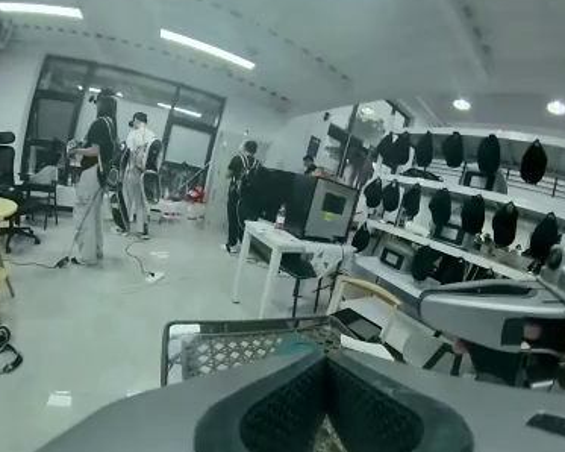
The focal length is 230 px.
Tell me which of point (332, 155) and point (218, 61) is more distant from the lens.
Answer:
It would be point (332, 155).
which is deeper point (473, 334) or point (246, 90)
Answer:
Point (246, 90) is more distant.
Depth of point (262, 125) from the viewer, in feet?
Answer:
Around 14.9 feet.
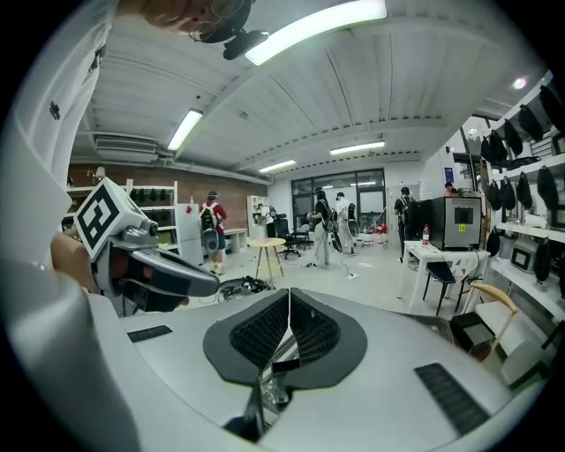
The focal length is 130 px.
Tell me which of point (319, 165) and point (345, 124) is more distant from the lens.
Answer:
It would be point (319, 165).
which is deeper point (178, 209) or point (328, 151)
Answer:
Point (328, 151) is more distant.
Depth of point (285, 282) from the viewer, in feet?
Answer:
Around 7.1 feet.
